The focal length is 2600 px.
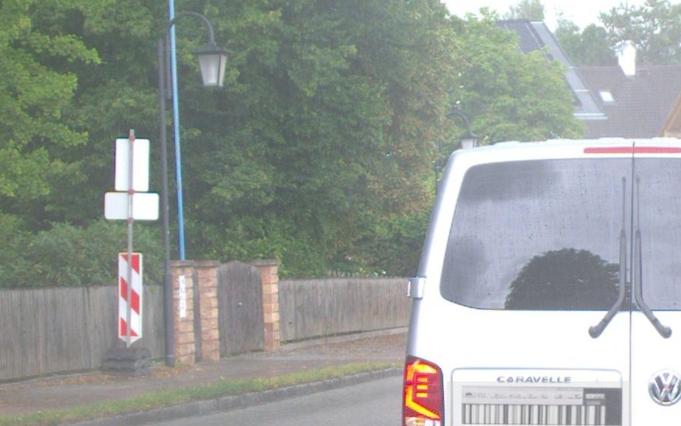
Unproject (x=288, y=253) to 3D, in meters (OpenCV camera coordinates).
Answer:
(-0.83, 0.64, 41.66)

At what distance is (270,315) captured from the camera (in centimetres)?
3968

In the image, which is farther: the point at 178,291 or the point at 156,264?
the point at 178,291

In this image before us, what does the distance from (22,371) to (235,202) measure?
1163cm

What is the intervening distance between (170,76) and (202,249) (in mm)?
2871

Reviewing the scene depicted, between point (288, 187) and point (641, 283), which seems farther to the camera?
point (288, 187)

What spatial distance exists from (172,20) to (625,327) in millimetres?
29769

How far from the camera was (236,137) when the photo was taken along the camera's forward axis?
40.2 m

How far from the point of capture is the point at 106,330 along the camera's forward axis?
31134mm

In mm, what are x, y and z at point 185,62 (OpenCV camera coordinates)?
(-2340, -2250, 39477)

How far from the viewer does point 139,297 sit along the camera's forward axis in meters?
32.1

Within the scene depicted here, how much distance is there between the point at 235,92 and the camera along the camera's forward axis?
40.0 meters

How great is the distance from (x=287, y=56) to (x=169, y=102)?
195 cm

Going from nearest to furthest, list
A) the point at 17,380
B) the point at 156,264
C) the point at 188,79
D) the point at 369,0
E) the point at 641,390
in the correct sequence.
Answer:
1. the point at 641,390
2. the point at 17,380
3. the point at 156,264
4. the point at 188,79
5. the point at 369,0

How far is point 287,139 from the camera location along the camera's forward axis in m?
41.8

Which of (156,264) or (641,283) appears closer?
(641,283)

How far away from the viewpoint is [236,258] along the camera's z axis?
40080 millimetres

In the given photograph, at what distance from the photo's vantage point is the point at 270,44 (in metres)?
39.1

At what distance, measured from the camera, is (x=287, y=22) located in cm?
3878

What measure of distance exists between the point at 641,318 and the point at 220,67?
2937 cm

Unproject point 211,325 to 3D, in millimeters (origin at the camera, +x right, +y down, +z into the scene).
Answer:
(-1767, 1538, 35835)

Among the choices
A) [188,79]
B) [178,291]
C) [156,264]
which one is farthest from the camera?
[188,79]

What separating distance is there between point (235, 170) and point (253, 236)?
1404mm
